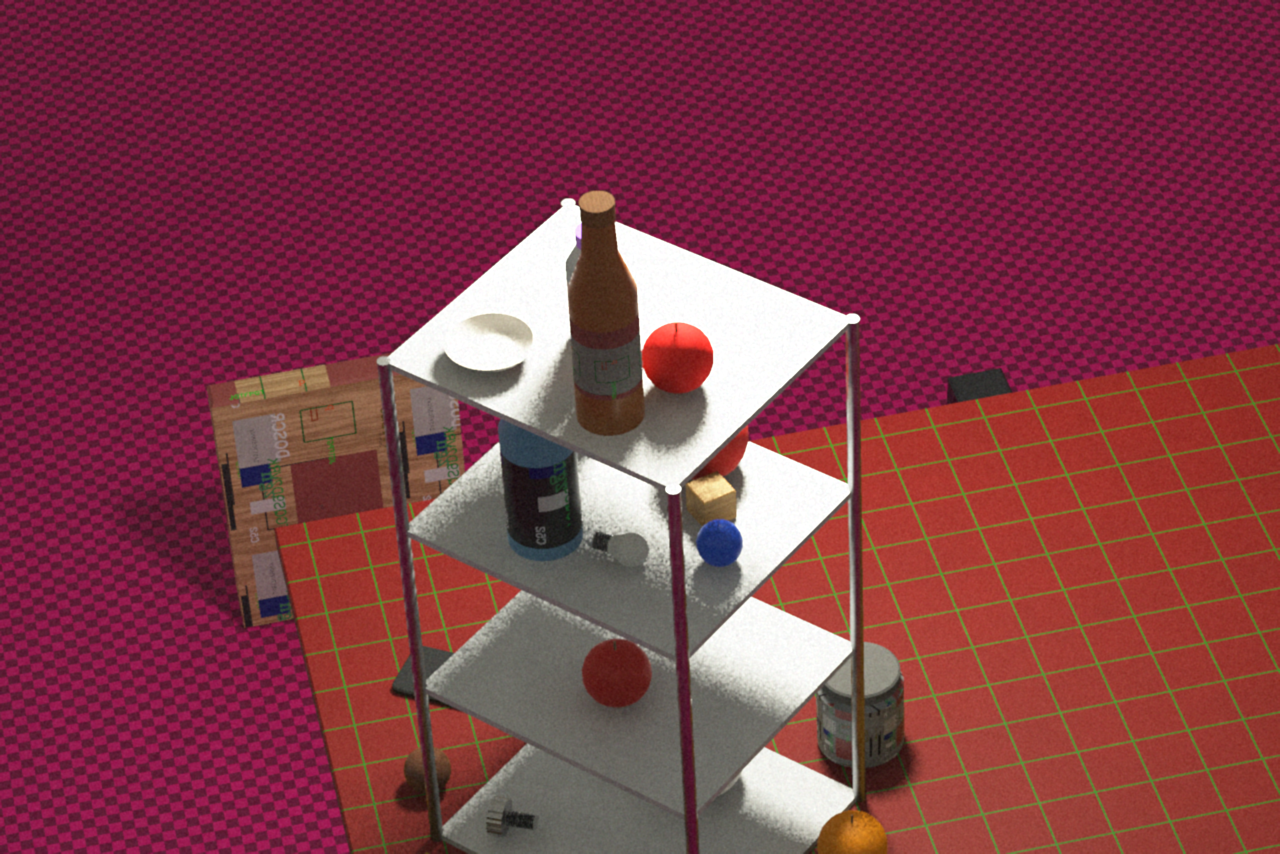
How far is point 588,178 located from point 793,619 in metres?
2.427

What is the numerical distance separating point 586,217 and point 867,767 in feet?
2.865

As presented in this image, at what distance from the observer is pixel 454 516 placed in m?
3.730

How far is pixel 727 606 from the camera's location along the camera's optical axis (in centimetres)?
362.0

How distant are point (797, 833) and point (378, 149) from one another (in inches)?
101.36

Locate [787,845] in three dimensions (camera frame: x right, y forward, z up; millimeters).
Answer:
(144, 3943, -407)

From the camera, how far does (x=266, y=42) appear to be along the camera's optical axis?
6.563 m

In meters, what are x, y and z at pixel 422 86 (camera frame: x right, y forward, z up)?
(-0.346, 6.450, 0.542)

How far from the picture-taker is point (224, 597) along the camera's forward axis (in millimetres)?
5553

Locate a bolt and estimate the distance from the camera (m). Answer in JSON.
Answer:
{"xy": [507, 817], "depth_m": 3.956}

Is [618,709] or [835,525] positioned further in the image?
[835,525]

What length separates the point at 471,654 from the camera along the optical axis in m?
3.879

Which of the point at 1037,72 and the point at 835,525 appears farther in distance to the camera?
the point at 1037,72

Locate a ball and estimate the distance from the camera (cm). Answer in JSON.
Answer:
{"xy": [719, 543], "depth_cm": 363.2}

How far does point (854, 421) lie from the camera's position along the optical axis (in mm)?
3675

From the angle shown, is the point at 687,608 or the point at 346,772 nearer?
the point at 687,608

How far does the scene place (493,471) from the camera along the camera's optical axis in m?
3.775

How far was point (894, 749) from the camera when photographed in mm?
4024

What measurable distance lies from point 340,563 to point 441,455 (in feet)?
3.592
